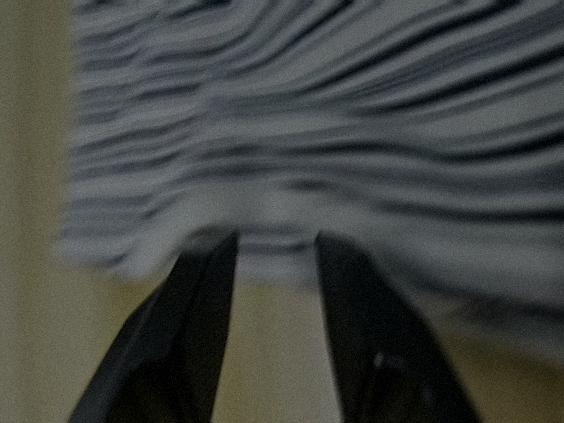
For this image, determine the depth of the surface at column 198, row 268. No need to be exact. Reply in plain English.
It's about 3 inches away.
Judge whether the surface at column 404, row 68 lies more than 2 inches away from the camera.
yes
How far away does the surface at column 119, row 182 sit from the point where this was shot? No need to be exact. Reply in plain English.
The camera is 8 inches from the surface at column 119, row 182.
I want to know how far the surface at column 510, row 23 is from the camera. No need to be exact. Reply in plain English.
4 inches.
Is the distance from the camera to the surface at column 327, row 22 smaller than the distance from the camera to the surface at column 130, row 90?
yes
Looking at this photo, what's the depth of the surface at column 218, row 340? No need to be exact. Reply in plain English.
Around 3 inches.
